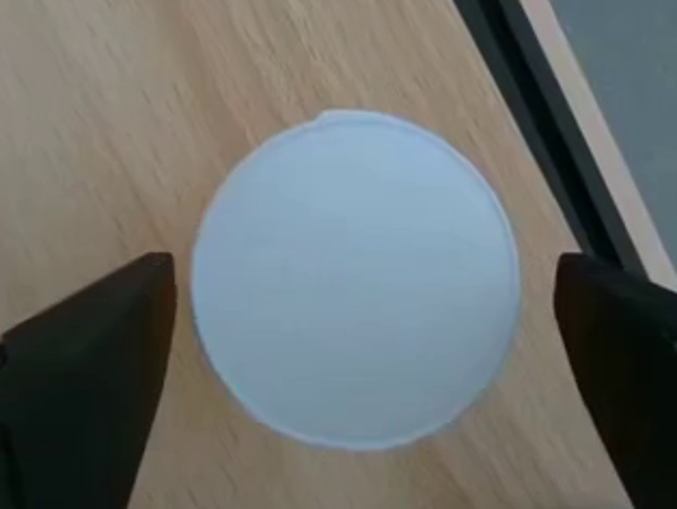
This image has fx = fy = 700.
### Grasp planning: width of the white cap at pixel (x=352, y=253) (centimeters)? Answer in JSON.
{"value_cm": 4.4}

